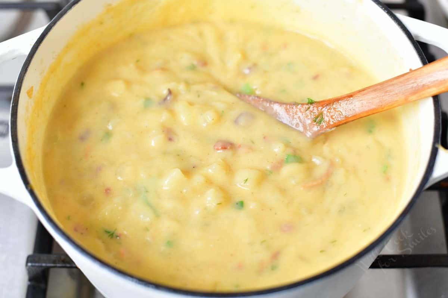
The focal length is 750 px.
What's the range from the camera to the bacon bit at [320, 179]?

45.0cm

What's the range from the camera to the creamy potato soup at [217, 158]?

45.7cm

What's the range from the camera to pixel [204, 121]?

47.2cm

